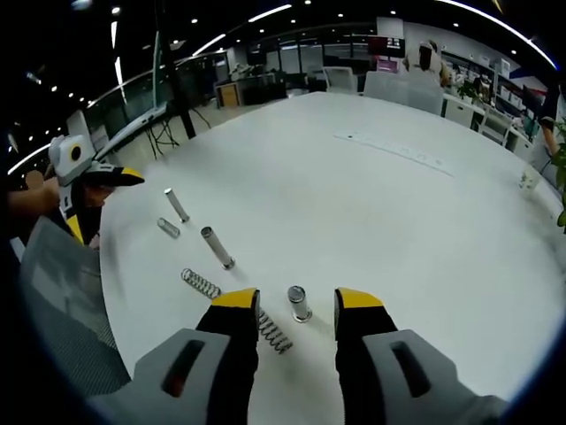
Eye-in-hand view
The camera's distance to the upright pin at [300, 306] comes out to 115 millimetres.
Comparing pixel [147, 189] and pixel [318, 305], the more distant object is pixel [147, 189].
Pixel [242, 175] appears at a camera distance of 329 millimetres.
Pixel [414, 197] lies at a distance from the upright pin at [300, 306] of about 233 millimetres.
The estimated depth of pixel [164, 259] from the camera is 204 millimetres.
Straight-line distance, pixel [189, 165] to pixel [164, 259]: 280 millimetres.
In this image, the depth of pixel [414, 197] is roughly 237 millimetres.
